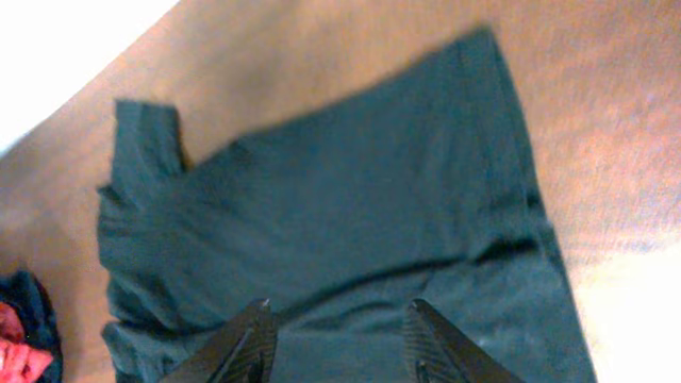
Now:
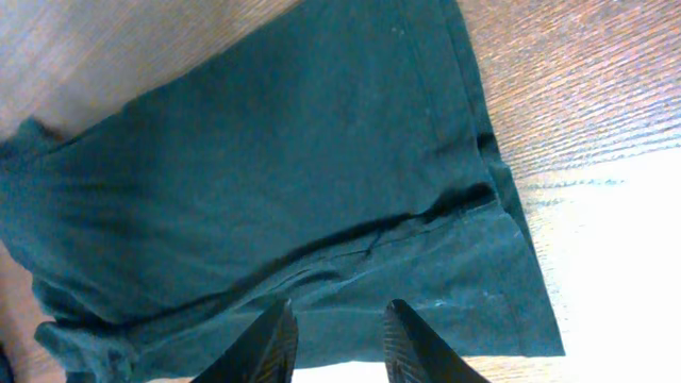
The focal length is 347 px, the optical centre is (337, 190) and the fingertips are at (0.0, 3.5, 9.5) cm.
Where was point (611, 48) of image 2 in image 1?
[644, 139]
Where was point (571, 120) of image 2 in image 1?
[610, 190]
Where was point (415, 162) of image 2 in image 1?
[471, 214]
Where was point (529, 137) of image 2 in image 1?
[572, 202]
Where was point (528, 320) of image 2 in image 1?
[566, 368]
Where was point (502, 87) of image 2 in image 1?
[550, 159]
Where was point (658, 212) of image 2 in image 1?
out of view
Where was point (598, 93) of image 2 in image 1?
[634, 171]
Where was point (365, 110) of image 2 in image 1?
[433, 165]
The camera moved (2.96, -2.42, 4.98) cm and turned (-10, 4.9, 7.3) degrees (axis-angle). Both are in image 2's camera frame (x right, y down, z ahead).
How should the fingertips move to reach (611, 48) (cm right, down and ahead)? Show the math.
Match in image 1: (644, 139)
Lens distortion: small, but there's too little parallax to triangulate reliably
Depth ~ 18.3 cm
Right of the camera ~ 14.7 cm
Down from the camera ~ -7.6 cm
Offset = (right, down, depth) - fingertips = (14.7, -7.6, 18.3) - (0.0, 3.5, 9.5) = (14.7, -11.1, 8.8) cm
Is that point where the fingertips would close? no
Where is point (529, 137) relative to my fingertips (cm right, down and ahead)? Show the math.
Match in image 1: (572, 202)
Lens distortion: small
With the camera's turn undone = (572, 202) rotated by (10, -4.9, -7.3) degrees = (530, 115)
Shift in y = 115 - 137 = -22 px
Pixels from centre = 115 - 190 = -75 px
Depth = (focal length * move down - pixels from centre * move ahead) / shift = (347 * (-2.42) - (-75) * 4.98) / (-22) = (-839.74 - (-373.5)) / (-22) = -466.24 / (-22) = 21.2 cm
Right of the camera ~ 11.9 cm
Down from the camera ~ -3.3 cm
Offset = (right, down, depth) - fingertips = (11.9, -3.3, 21.2) - (0.0, 3.5, 9.5) = (11.9, -6.8, 11.7) cm
Is that point where the fingertips would close? no
